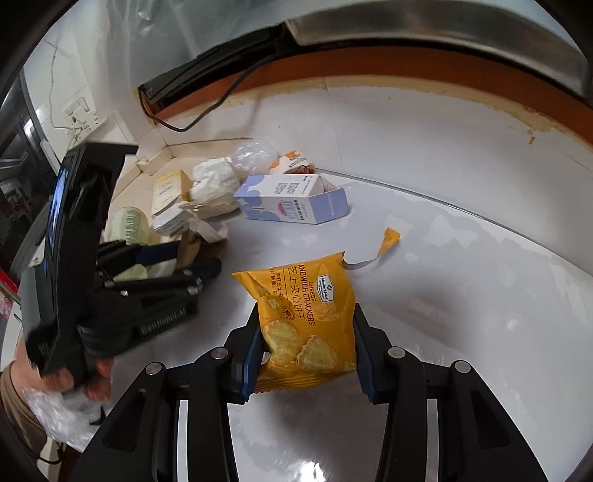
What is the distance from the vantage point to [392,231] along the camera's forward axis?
209mm

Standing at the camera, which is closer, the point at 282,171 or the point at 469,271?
the point at 469,271

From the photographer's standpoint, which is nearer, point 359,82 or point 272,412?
point 272,412

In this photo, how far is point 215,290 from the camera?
0.696 ft

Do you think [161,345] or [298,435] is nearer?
[298,435]

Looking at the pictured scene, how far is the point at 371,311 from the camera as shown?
167 mm

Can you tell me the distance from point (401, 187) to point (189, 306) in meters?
0.255

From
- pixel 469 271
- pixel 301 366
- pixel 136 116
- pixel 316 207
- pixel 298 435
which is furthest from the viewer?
pixel 136 116

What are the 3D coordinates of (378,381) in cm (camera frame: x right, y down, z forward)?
(2.5, 4.3, 6.4)

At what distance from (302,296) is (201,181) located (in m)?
0.222

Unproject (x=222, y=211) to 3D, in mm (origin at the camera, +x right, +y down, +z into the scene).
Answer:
(-103, -52, 277)

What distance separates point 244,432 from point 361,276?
15.8 centimetres

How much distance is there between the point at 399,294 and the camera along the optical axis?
169 mm

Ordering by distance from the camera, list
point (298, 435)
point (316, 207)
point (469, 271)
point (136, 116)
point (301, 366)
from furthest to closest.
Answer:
1. point (136, 116)
2. point (316, 207)
3. point (469, 271)
4. point (298, 435)
5. point (301, 366)

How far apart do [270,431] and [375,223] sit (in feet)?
0.678

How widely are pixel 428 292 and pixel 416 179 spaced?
0.140 metres

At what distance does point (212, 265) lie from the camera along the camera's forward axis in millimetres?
214

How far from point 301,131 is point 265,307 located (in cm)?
26.4

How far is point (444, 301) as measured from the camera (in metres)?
0.156

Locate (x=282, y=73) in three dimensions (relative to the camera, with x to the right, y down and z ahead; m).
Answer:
(-0.025, -0.222, 0.221)

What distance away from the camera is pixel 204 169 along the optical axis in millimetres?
251

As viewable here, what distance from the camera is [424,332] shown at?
14.6 centimetres

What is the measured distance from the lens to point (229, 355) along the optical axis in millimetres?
74
